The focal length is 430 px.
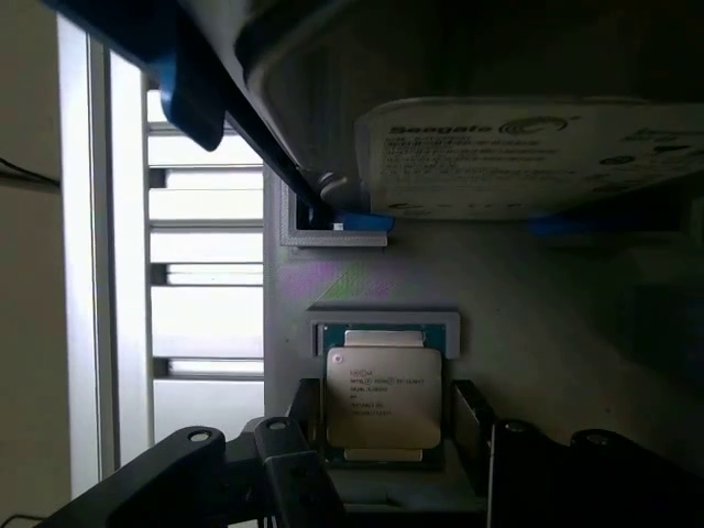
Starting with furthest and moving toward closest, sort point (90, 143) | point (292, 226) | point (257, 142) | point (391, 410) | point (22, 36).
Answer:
point (22, 36)
point (90, 143)
point (391, 410)
point (292, 226)
point (257, 142)

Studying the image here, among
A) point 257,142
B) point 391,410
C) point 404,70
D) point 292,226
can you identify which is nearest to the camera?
point 404,70

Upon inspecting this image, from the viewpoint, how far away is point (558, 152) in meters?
0.064

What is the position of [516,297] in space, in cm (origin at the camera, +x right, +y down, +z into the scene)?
(6.3, 1.1, 16.6)

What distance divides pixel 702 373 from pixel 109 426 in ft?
0.720

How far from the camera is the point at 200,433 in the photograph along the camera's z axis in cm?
10.1

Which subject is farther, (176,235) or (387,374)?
(176,235)

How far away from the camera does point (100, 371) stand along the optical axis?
0.179 m

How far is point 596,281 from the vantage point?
0.164 m

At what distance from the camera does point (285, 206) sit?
12.9 cm

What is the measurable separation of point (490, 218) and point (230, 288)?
0.104 m

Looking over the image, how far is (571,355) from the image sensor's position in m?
0.165

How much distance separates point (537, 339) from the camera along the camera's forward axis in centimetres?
16.6

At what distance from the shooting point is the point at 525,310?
0.543 feet

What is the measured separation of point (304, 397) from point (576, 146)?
0.104 meters

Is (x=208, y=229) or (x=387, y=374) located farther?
(x=208, y=229)

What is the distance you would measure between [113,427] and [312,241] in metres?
0.127

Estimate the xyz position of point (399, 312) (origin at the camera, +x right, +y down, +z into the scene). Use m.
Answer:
(0.018, 0.016, 0.158)

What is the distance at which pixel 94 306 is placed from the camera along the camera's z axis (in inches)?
6.99

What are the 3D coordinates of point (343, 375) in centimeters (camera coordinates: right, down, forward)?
(-0.3, 3.8, 15.4)

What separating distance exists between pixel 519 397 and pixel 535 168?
0.120 metres

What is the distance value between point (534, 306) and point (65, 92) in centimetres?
20.5

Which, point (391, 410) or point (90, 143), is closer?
point (391, 410)
